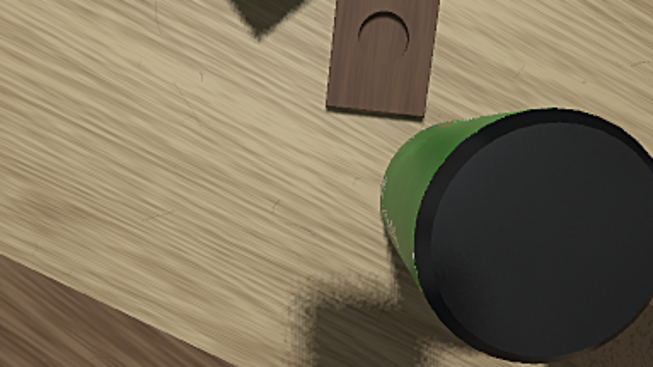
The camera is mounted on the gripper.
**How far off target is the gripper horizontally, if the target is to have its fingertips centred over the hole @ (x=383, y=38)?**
Roughly 4 in.

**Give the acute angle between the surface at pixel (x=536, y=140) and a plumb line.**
Roughly 90 degrees.

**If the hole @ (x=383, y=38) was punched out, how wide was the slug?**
Roughly 1 in.

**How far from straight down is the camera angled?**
Roughly 5 degrees.

